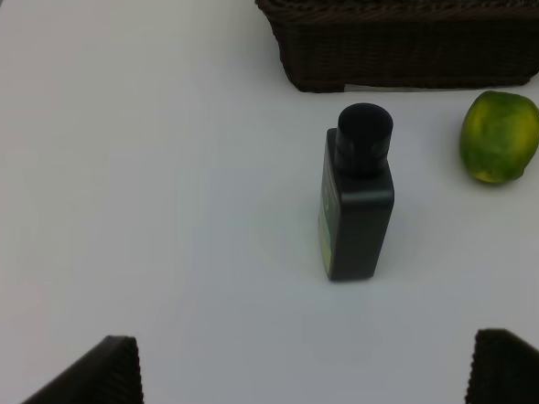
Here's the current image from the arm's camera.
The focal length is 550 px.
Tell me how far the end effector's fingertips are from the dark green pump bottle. ~21.9 centimetres
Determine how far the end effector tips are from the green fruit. ~36.0 centimetres
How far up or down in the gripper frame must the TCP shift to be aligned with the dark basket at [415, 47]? 2.0 centimetres up
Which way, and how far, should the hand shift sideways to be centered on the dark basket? 10.6 centimetres to the right
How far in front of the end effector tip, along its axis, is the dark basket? ~39.7 centimetres
